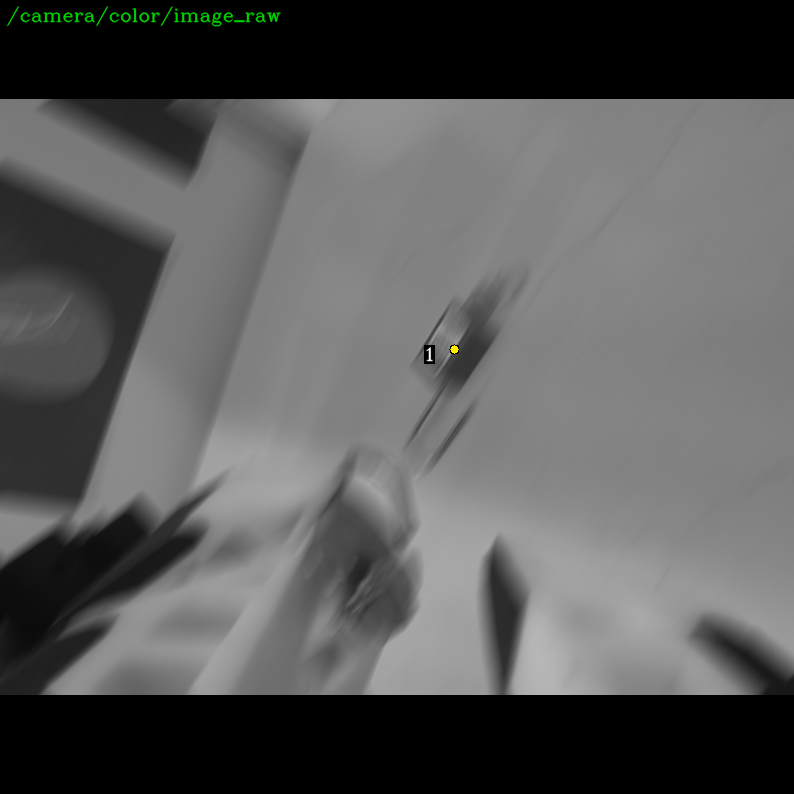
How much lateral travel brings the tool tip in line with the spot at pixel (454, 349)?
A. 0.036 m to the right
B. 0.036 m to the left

A.

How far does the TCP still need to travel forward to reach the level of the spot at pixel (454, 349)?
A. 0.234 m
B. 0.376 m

A.

